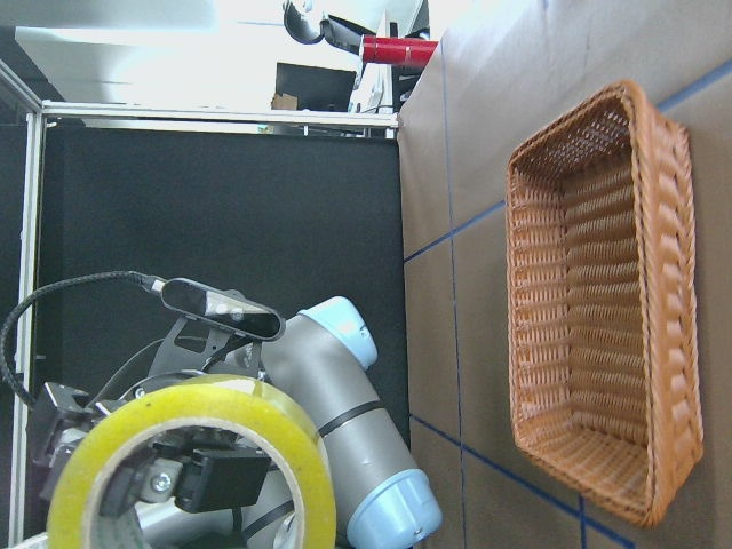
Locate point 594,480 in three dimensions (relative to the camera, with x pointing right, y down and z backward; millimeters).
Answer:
(205, 188, -476)

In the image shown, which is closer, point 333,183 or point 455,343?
point 455,343

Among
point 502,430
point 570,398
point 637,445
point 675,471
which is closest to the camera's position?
point 675,471

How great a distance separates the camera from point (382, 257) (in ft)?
4.711

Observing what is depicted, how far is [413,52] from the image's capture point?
132.4cm

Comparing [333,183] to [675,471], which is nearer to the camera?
[675,471]

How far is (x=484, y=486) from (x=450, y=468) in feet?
0.597

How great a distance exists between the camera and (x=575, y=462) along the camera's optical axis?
0.521 m

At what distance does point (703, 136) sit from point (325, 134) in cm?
115.6

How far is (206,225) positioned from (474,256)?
779mm

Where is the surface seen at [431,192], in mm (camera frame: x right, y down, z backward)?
(141, -176, -1159)

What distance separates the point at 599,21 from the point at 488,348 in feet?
1.614

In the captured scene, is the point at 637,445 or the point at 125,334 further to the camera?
the point at 125,334

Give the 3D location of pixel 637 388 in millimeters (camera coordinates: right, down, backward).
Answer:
(247, 106, -484)

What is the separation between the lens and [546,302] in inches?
23.79

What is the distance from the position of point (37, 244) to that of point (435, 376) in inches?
40.16

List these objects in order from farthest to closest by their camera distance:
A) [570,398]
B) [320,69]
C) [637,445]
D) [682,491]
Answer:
1. [320,69]
2. [570,398]
3. [637,445]
4. [682,491]

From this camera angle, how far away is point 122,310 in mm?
1323

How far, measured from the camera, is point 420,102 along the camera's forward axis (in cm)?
123.3

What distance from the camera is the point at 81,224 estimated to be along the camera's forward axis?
1.342 m

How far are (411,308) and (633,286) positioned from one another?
87.3 cm

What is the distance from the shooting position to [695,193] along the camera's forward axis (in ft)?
1.397

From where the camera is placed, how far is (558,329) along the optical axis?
60.3cm
